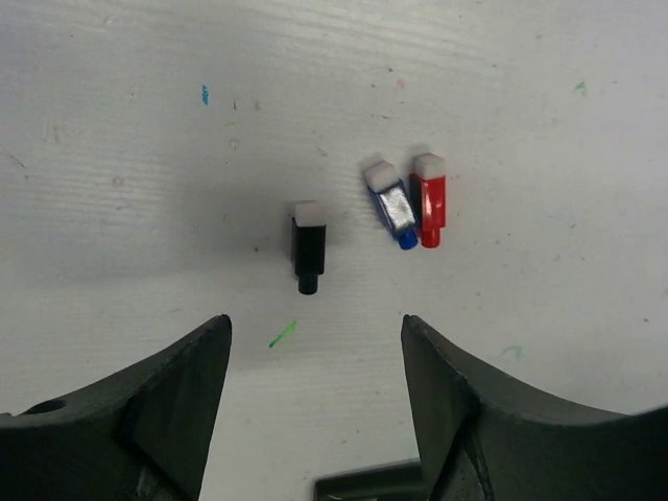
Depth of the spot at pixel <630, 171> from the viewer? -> Around 20.6cm.
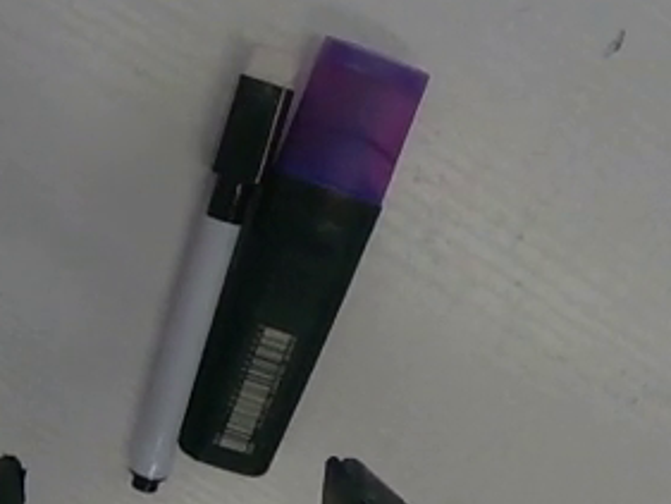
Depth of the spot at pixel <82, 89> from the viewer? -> Around 21.3cm.
